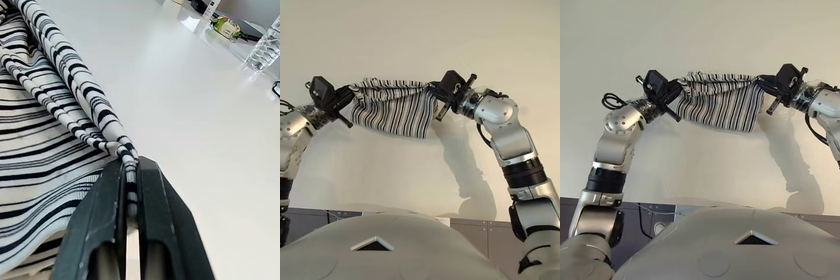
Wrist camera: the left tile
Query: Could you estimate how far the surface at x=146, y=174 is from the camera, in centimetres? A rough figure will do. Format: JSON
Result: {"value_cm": 7}
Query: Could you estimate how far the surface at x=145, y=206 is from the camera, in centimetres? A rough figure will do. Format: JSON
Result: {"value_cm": 6}
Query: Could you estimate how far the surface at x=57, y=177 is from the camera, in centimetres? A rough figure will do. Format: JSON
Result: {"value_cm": 10}
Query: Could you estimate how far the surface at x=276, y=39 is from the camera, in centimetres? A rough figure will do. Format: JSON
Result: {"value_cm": 49}
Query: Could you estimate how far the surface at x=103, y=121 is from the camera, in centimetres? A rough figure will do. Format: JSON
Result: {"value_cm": 10}
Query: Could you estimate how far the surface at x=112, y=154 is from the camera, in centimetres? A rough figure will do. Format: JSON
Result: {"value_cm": 9}
